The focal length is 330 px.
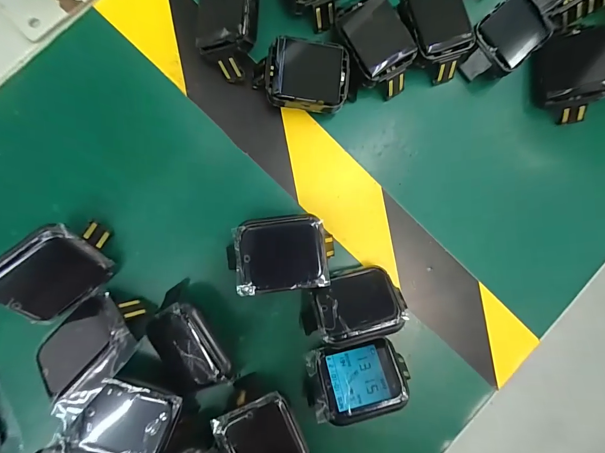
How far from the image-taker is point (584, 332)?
4.262 feet

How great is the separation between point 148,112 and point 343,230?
4.62 inches

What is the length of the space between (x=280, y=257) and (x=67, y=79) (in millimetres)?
137

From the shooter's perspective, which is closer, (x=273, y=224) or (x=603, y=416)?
(x=273, y=224)

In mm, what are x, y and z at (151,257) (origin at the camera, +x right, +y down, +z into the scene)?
(-78, 16, 172)

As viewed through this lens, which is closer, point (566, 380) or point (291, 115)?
point (291, 115)

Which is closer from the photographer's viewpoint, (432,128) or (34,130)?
(34,130)

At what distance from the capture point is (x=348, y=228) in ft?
0.589

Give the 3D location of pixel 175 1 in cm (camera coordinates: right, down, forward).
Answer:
(-6.5, -11.6, 17.4)

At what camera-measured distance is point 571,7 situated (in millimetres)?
181

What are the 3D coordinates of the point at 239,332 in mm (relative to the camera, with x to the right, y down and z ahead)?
(-33, 56, 175)

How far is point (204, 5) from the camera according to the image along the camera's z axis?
0.539 ft

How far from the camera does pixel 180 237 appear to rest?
0.573 feet

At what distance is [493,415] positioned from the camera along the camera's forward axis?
1.019 m

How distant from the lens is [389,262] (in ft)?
0.594

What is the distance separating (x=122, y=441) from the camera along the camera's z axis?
15.2cm

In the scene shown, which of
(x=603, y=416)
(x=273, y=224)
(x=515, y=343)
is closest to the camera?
(x=273, y=224)

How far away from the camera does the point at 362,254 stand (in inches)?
7.07

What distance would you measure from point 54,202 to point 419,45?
19.9 centimetres

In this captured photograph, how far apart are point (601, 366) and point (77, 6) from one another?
1832mm

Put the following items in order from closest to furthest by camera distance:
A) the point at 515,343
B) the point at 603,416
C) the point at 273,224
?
the point at 273,224 → the point at 515,343 → the point at 603,416

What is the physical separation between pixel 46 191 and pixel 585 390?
5.921ft

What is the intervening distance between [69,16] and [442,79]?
193mm
